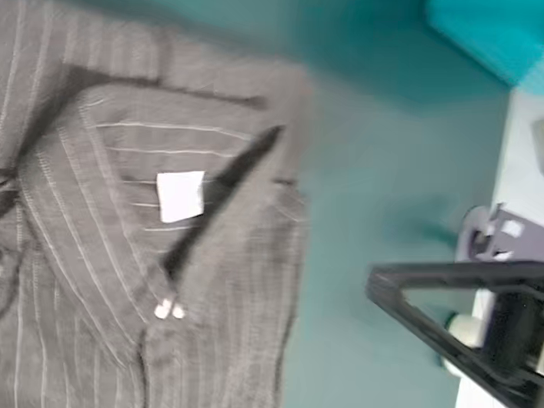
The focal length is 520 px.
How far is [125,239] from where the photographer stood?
230 millimetres

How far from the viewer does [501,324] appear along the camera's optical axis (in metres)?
0.306

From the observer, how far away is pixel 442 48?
1.806 ft

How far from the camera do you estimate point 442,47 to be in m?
0.550

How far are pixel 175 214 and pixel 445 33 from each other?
355mm

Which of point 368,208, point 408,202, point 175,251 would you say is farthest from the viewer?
point 408,202

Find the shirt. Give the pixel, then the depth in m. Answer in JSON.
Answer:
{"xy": [84, 245], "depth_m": 0.213}

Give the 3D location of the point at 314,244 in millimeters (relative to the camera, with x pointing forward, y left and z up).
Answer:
(427, -26, -28)

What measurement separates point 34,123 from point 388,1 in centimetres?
34.0

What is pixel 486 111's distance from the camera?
66.5 cm

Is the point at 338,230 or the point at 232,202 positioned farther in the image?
the point at 338,230

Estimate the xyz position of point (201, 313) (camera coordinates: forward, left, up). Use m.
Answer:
(0.291, 0.040, -0.056)

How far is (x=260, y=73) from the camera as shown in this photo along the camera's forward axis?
30.4 centimetres

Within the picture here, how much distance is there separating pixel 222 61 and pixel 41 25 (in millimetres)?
109

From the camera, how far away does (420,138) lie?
0.546 m

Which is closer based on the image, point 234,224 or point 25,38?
point 25,38

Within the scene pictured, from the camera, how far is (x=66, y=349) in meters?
0.214

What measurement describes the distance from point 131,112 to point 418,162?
378 mm
